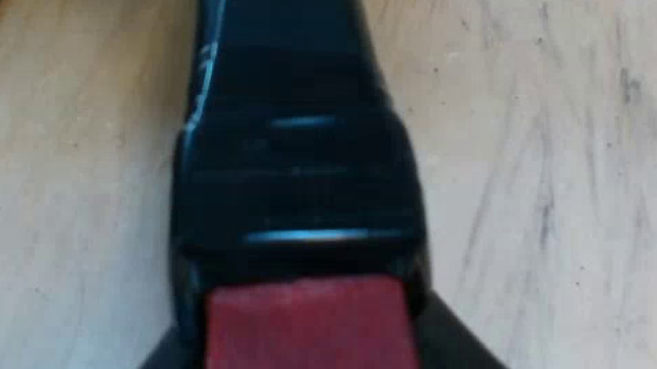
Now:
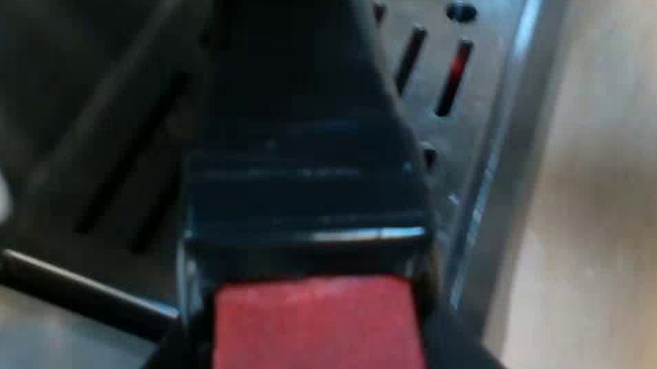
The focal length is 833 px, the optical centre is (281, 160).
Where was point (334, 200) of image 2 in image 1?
moved
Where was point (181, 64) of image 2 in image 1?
out of view
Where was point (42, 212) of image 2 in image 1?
out of view
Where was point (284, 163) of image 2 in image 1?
moved
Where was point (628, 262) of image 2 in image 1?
[46, 270]
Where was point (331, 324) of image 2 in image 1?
moved
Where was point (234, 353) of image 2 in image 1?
moved
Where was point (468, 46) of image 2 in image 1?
out of view
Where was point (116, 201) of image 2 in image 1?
out of view
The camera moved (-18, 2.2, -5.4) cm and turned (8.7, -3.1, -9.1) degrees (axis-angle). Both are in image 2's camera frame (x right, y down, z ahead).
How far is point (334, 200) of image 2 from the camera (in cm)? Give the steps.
In image 1: it moved, so can't triangulate
Estimated depth: about 8.3 cm
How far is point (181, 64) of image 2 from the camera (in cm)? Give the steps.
In image 1: out of view, so can't triangulate
Estimated depth: about 26.1 cm
